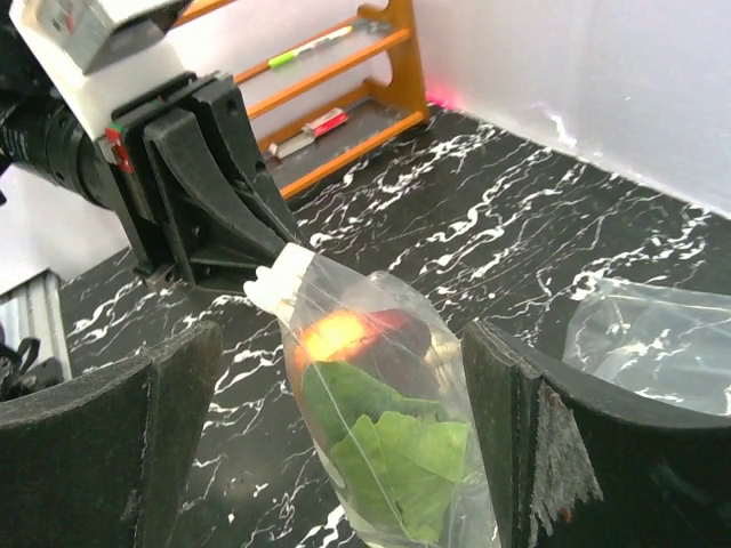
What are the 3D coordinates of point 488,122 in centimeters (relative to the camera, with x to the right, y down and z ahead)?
(19.9, -25.4, 73.1)

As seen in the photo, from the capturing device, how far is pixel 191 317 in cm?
59.8

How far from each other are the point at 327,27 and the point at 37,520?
2.735 ft

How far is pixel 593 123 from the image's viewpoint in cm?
59.3

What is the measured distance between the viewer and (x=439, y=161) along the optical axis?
692 mm

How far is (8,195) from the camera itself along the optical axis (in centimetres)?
64.9

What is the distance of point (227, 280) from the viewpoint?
250 mm

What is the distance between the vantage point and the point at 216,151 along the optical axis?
21.2 cm

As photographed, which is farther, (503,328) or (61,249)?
(61,249)

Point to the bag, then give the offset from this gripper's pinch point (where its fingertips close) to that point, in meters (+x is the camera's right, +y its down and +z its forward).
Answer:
[394,377], offset (0.020, 0.025, 0.041)

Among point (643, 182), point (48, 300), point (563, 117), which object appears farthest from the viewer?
point (48, 300)

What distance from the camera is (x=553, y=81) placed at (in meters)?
0.608

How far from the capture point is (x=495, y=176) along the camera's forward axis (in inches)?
25.15

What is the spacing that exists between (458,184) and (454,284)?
188mm

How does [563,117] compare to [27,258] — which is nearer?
[563,117]

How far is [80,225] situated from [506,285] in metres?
0.669

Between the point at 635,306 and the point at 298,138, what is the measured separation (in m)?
0.603

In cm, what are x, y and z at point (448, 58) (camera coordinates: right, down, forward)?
(13.8, -37.0, 75.3)
